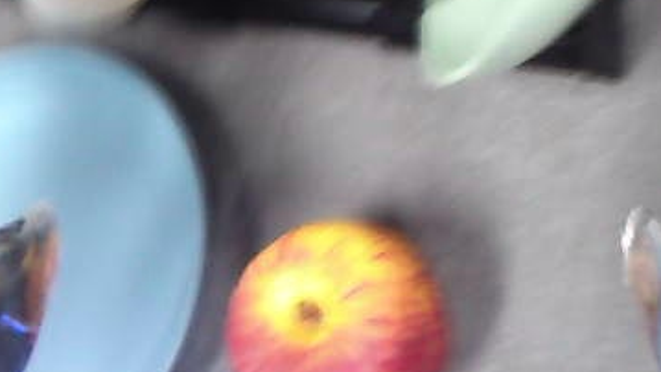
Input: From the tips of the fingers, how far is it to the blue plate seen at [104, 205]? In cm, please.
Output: roughly 26.7 cm
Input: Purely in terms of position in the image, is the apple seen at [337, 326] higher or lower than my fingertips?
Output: In the image, the apple seen at [337, 326] appears lower than the fingertips.
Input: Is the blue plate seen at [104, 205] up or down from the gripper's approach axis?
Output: Move the gripper down.
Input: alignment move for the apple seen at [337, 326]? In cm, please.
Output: Shift it 0.3 cm left and 9.7 cm down.
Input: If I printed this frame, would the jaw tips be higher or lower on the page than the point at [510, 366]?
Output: In the frame, the jaw tips appear higher than the point at [510, 366].
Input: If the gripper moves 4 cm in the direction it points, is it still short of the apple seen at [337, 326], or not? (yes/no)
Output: yes
